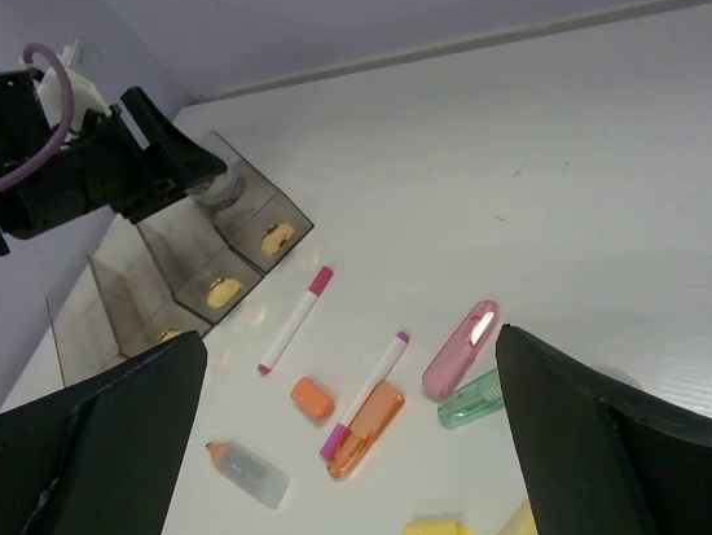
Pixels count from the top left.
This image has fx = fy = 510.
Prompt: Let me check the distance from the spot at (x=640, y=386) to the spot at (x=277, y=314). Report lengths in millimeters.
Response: Roughly 337 mm

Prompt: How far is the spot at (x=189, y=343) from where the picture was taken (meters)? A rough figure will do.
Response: Roughly 0.14 m

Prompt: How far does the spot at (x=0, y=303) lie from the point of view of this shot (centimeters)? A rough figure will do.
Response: Roughly 72 cm

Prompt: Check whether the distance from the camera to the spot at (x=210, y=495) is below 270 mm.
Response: No

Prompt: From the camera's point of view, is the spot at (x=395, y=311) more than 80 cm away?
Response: No

